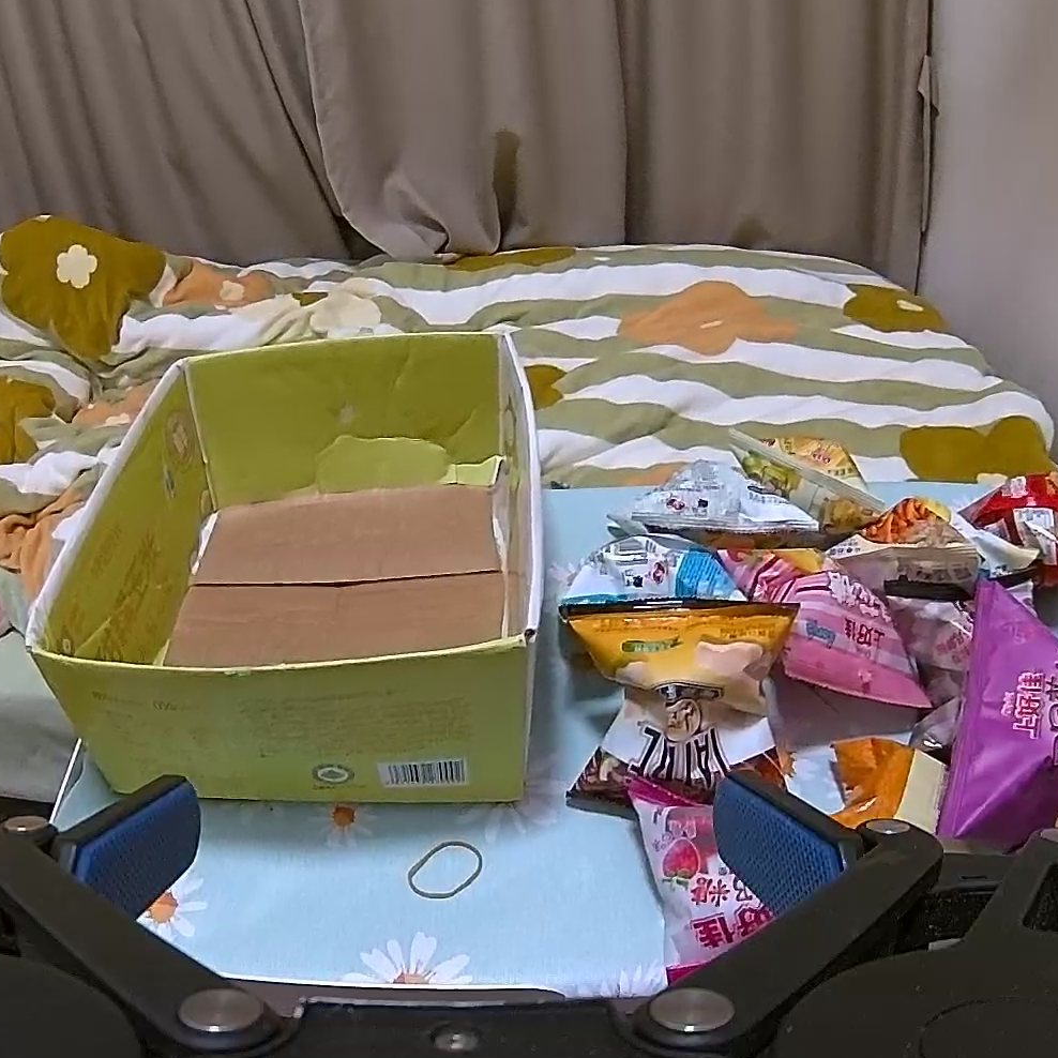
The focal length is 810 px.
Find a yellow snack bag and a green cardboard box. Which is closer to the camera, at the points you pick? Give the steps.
Yellow snack bag: pixel (676, 650), depth ≈ 38.6 cm
Green cardboard box: pixel (319, 481), depth ≈ 61.6 cm
Comparison: 38.6 < 61.6
Answer: yellow snack bag
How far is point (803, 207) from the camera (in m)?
1.432
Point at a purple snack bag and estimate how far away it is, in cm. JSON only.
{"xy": [1033, 694], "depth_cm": 29.9}
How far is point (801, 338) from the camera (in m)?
1.112
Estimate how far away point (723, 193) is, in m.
1.444
